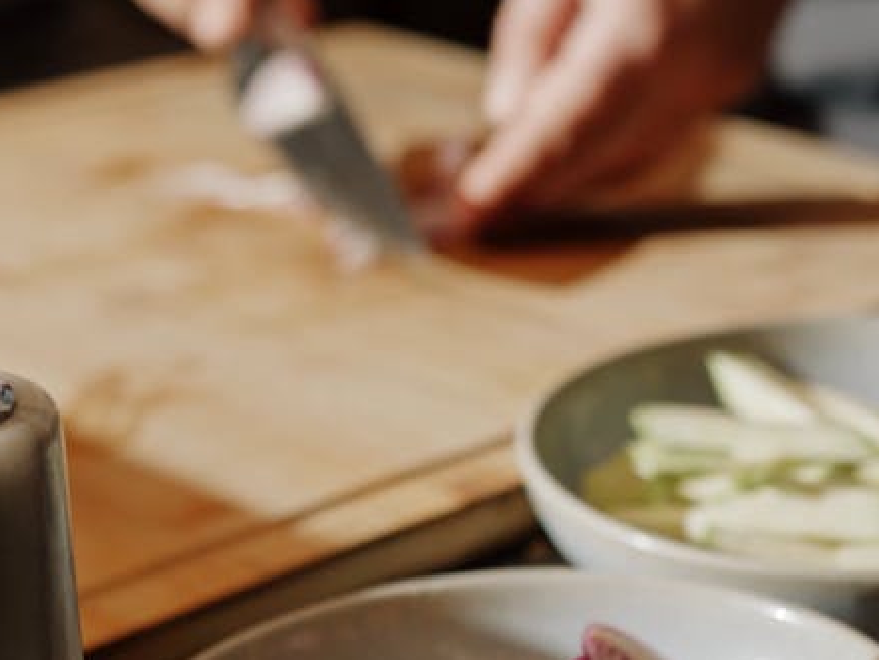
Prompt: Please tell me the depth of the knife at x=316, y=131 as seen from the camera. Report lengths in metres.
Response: About 1.199 metres

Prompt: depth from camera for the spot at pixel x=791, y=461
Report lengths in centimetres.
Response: About 90.5 centimetres

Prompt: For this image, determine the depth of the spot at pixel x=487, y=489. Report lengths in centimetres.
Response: About 97.4 centimetres

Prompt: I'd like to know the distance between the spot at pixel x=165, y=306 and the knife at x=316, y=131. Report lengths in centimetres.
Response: About 9.6 centimetres

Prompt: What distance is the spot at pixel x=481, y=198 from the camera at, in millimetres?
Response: About 1187 millimetres

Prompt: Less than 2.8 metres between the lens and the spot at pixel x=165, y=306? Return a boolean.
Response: True

